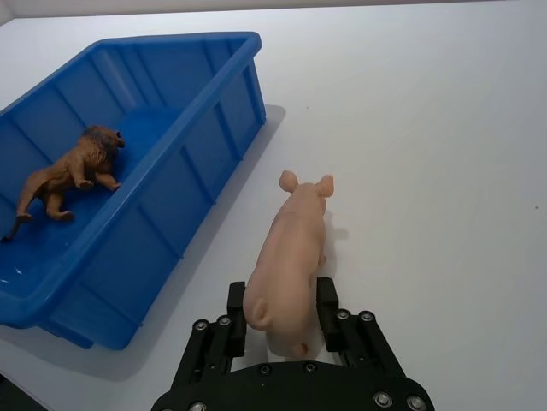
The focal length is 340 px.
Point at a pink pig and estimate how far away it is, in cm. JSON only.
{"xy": [295, 243], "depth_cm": 16.4}
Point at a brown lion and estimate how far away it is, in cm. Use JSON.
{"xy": [68, 171], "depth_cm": 26.1}
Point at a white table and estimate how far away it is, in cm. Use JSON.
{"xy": [427, 129], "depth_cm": 25.6}
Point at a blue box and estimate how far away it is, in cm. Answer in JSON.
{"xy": [174, 199], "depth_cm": 20.3}
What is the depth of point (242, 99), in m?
0.261
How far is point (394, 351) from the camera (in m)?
0.163
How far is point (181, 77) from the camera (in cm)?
30.7
